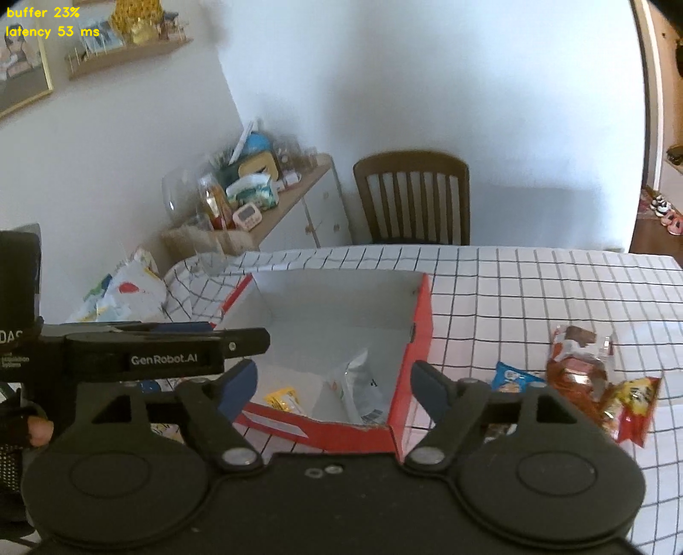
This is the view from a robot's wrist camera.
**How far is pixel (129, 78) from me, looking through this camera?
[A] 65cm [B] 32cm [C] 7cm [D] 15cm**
A

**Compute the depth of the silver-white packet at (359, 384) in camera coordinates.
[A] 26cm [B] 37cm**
B

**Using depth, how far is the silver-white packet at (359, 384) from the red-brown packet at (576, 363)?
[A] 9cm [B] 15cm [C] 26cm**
C

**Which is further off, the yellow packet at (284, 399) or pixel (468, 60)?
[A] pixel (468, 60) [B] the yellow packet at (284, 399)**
A

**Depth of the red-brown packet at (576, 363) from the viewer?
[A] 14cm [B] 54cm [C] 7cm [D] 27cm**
D

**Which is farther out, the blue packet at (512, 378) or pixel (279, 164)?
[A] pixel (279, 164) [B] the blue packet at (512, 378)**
A

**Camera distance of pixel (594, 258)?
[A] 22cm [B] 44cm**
B

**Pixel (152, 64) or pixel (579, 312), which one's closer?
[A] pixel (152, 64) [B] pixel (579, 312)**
B

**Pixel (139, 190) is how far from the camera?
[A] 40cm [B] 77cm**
B

